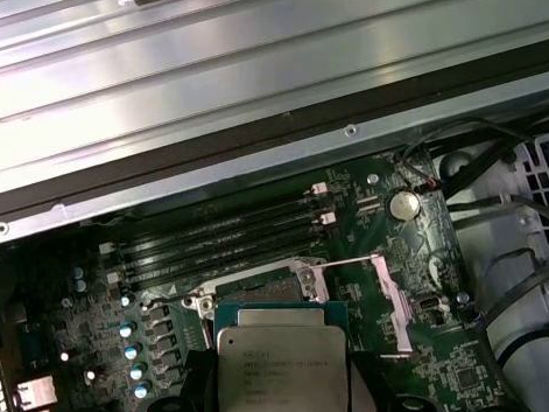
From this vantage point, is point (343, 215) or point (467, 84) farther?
point (343, 215)

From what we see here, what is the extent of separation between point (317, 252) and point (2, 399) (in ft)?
0.713

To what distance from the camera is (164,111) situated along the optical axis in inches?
12.75

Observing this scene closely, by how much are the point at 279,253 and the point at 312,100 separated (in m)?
0.110

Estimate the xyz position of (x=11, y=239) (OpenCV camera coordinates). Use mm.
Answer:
(-101, 13, 172)

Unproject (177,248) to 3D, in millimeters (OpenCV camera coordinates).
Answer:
(-67, 29, 318)

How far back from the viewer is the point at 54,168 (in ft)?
1.051

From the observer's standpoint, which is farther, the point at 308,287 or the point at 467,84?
the point at 308,287

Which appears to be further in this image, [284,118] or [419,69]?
[419,69]

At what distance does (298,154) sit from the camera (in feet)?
0.573

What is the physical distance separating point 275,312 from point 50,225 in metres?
0.090

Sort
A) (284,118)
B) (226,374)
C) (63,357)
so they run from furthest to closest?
(63,357) > (284,118) > (226,374)

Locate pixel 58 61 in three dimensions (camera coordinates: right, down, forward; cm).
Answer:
(-15.7, -10.5, 32.4)

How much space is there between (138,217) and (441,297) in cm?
21.4

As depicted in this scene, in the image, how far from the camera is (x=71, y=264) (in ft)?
1.034

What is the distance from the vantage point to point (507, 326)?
331mm

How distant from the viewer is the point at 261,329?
155mm

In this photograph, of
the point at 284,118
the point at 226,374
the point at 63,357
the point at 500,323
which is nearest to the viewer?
the point at 226,374

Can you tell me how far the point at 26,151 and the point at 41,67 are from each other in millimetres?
62

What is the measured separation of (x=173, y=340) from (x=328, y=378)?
0.608 ft

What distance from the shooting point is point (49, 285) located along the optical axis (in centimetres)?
31.5

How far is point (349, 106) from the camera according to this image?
0.176m

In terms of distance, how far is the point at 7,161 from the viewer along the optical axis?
320mm
